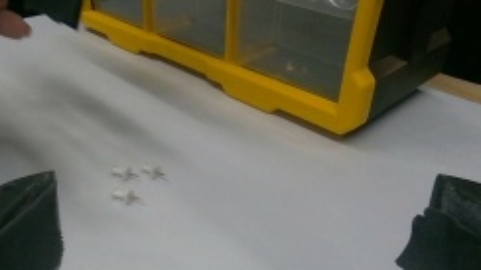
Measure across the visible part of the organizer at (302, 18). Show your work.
Actual span ~ 35.4 cm
Opposite edges: (103, 34), (446, 34)
Span in pixels = 446 - 103 = 343 px
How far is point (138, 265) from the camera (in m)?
0.227
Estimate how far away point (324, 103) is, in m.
0.324
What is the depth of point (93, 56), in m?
0.475
